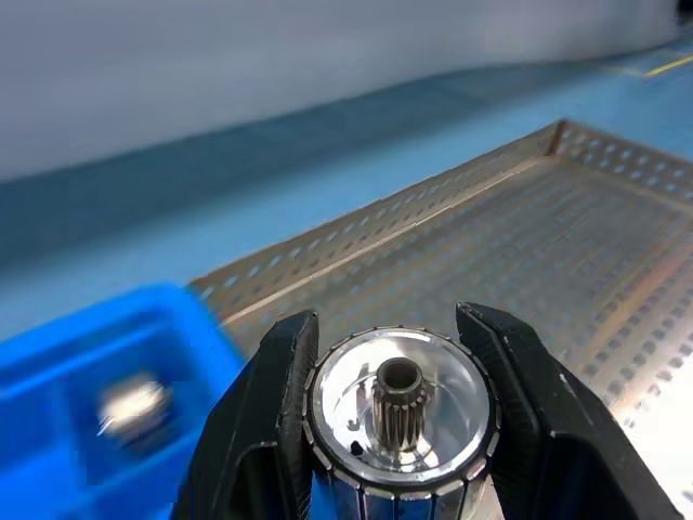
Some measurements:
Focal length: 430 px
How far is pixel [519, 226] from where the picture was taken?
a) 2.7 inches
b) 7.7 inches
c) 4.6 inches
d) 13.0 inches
d
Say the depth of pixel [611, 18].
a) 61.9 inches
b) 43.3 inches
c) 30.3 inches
c
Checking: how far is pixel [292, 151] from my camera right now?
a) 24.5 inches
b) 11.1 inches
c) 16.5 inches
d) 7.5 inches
c
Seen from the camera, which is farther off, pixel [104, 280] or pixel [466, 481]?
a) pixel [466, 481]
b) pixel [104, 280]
b
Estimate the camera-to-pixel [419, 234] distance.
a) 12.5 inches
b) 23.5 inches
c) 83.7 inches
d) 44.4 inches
a
